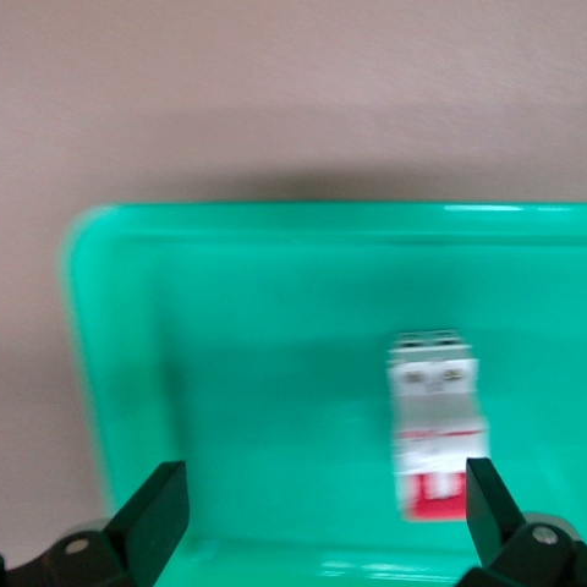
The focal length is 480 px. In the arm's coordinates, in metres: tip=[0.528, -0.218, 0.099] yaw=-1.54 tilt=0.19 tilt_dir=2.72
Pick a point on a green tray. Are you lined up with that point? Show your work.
Green tray: pixel (236, 324)
Going straight down, the gripper lands at: (350, 355)
Gap right in the picture: about -0.062 m
Gap up in the picture: about 0.017 m
Picture right, in the arm's axes = (cos(yaw), sin(yaw)) = (cos(-1.54), sin(-1.54)) = (0.031, -1.000)
Picture up, in the arm's axes = (-sin(yaw), cos(yaw)) = (1.000, 0.031)
Move = gap right * picture right + gap up * picture up = -0.062 * (0.031, -1.000) + 0.017 * (1.000, 0.031) = (0.015, 0.063) m
Target = tip + move = (0.528, -0.218) + (0.015, 0.063) = (0.543, -0.155) m
Distance to move = sqrt(0.015^2 + 0.063^2) = 0.065 m
Lined up (within 0.02 m)? 0.065 >= 0.02, so no
